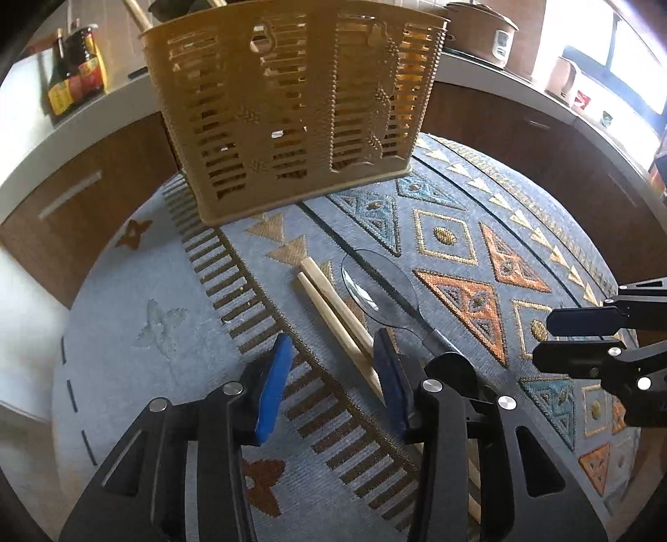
At which pixel can you see a round table, and how far away, in mm?
(x=138, y=292), 144 mm
At what distance from the camera does pixel (x=414, y=403) appear, in mm?
~73 mm
distance from pixel (x=212, y=405) to pixel (x=244, y=258), in mm?
~108 mm
